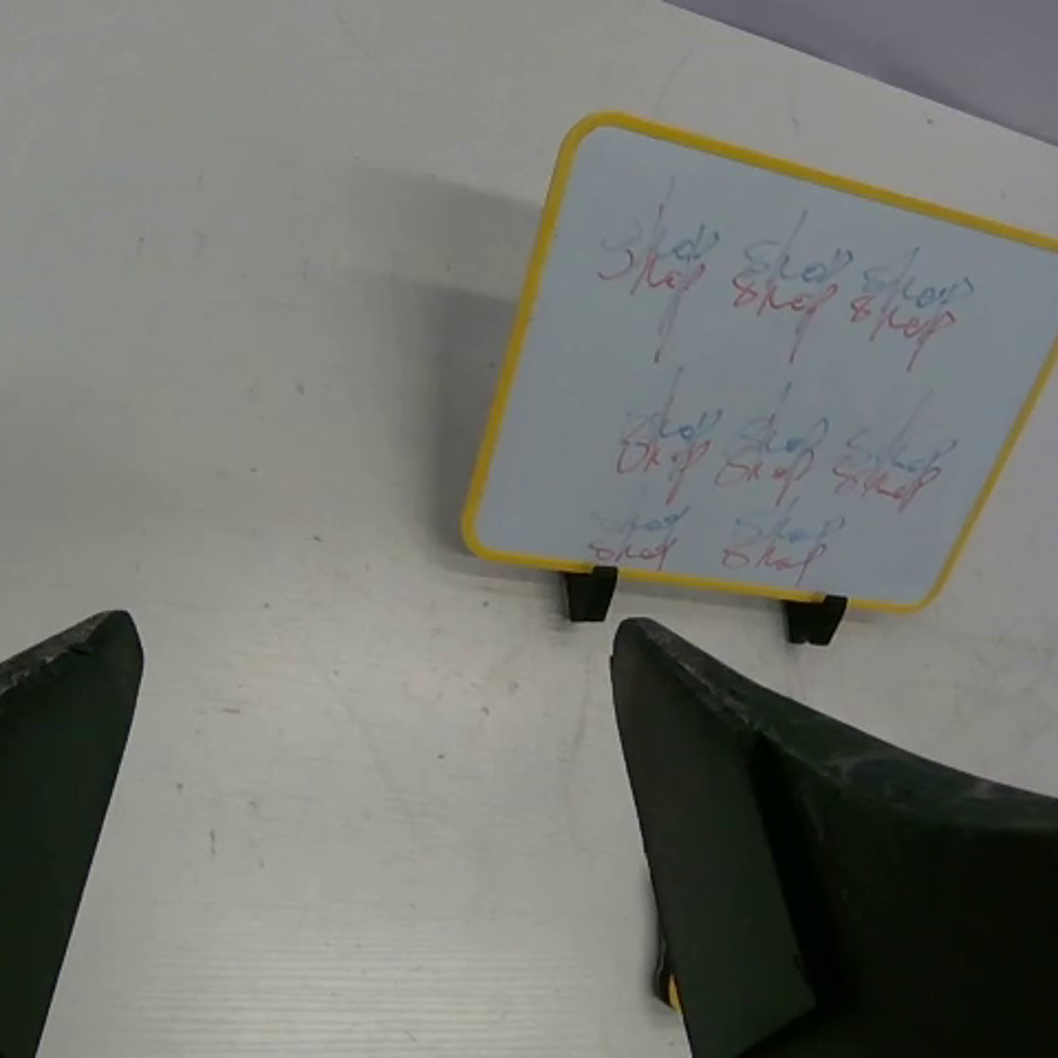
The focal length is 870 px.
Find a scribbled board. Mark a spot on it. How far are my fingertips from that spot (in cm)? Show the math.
Where the fingertips would meet: at (371, 634), depth ≈ 14.9 cm
Scribbled board: at (779, 364), depth ≈ 42.5 cm
Ahead = object depth − fingertip depth = 42.5 − 14.9 = 27.6 cm
Right of the fingertips ≈ 19.1 cm
Down from the fingertips ≈ -10.2 cm
Total distance = √(ahead² + right² + down²) = √(27.6² + 19.1² + (-10.2)²) = 35.1 cm
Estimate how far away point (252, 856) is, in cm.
39.5
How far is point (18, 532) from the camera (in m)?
0.400
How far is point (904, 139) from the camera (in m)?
0.652
